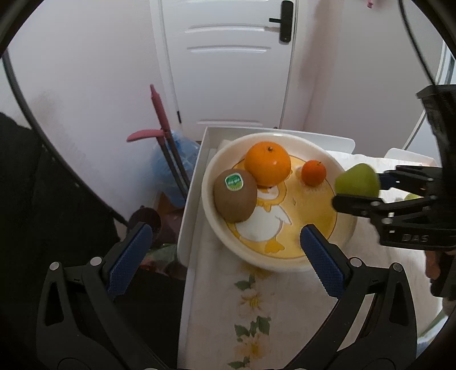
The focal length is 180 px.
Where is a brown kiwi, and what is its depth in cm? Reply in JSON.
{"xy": [235, 204], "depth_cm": 18.1}
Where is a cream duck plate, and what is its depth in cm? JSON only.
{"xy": [265, 240], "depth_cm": 18.4}
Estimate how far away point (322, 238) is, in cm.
8.5
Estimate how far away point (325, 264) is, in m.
0.07
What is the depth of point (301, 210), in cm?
20.7
